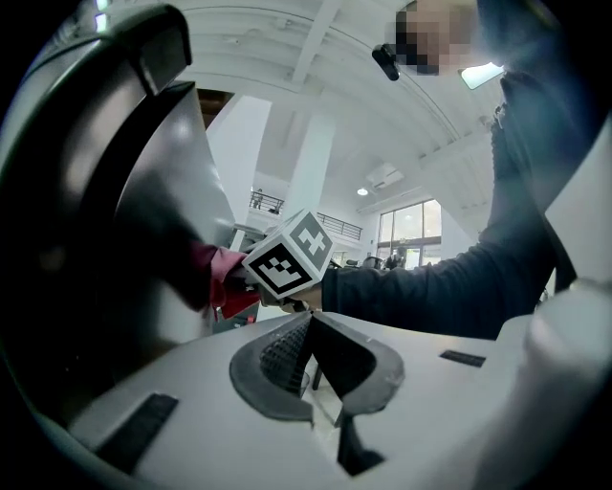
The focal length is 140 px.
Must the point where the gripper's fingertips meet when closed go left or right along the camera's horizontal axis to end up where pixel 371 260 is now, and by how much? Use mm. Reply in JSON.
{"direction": "right", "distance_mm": 833}

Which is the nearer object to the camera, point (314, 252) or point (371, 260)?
point (314, 252)

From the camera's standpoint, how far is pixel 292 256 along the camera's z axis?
0.13 meters

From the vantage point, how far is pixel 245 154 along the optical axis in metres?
2.08

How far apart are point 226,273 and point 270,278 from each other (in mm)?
104

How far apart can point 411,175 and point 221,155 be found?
8.058 feet

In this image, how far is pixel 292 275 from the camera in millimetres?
136

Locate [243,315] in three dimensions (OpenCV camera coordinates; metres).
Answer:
(-0.570, 0.643, 1.107)

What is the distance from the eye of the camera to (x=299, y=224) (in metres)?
0.14

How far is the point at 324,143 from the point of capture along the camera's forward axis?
3.374ft

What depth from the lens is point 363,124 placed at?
1.30 meters

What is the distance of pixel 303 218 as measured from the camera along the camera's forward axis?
0.15 m

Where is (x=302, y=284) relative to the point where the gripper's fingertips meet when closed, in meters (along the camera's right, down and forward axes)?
(-0.015, -0.010, 0.030)

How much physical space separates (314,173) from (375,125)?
117.9cm

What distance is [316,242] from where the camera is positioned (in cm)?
14.8

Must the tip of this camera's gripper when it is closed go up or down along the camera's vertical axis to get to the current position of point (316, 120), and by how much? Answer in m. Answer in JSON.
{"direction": "up", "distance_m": 1.094}

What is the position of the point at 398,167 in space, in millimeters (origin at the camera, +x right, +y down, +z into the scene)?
(1188, -993, 1629)

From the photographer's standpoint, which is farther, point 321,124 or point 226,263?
point 321,124

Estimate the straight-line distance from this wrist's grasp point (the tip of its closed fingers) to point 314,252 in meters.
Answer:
0.05

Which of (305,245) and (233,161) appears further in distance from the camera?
(233,161)

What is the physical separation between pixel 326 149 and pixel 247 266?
1181 millimetres

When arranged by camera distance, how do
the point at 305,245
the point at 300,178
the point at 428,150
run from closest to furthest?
the point at 305,245
the point at 300,178
the point at 428,150

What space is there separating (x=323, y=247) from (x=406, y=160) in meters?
2.23

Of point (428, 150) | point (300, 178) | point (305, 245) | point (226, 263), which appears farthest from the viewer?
point (428, 150)

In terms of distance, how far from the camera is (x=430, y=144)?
1331mm

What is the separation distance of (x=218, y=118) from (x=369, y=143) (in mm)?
1606

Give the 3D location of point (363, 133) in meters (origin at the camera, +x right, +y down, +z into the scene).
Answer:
(0.612, -1.212, 1.346)
